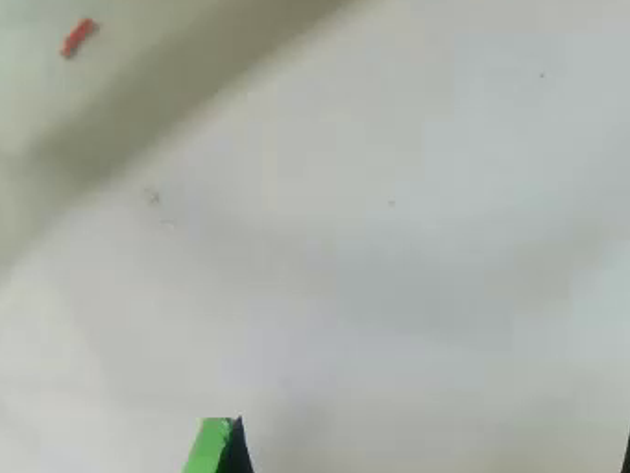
does the camera sit more than 17cm from the point at <457, 124>
Return a boolean.
Answer: true
Which one's further back, the point at <176, 93> or the point at <592, 165>? Answer in a sentence.
Answer: Seen from the camera, of the point at <176, 93> and the point at <592, 165> the further one is the point at <176, 93>.
How far off is the point at <276, 185> from whoever took this picture? In centimetres, please. Answer in a sentence.
Answer: In camera coordinates, the point at <276, 185> has a depth of 25.3cm.
